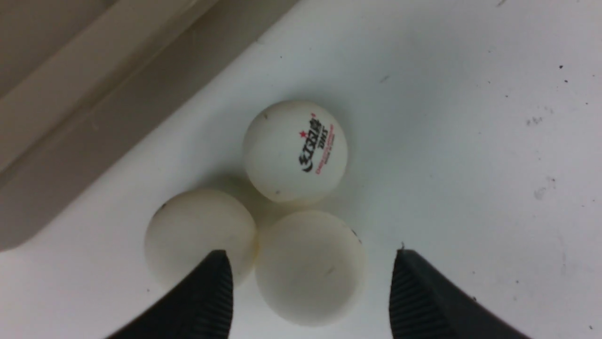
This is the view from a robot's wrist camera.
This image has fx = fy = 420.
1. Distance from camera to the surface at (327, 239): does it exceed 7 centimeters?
yes
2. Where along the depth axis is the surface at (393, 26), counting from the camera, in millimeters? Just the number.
199
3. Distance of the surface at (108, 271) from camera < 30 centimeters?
yes
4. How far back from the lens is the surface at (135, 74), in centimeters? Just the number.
13.0
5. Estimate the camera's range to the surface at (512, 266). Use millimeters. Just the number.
170
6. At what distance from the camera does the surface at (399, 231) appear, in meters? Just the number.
0.175
